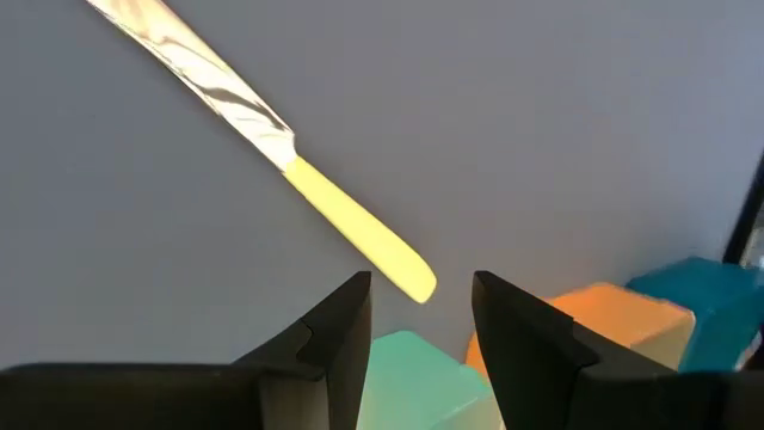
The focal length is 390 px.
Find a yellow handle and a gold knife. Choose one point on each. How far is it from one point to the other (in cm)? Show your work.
Yellow handle: at (377, 243), depth ≈ 18.6 cm
Gold knife: at (145, 18), depth ≈ 12.0 cm
Gap across the image ≈ 10.3 cm
Depth gap = 18.6 - 12.0 = 6.6 cm
Distance = √(gap across the image² + depth gap²) = √(10.3² + 6.6²) = 12.2 cm
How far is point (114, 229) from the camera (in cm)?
13.7
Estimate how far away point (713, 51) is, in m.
0.31
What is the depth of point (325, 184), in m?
0.17
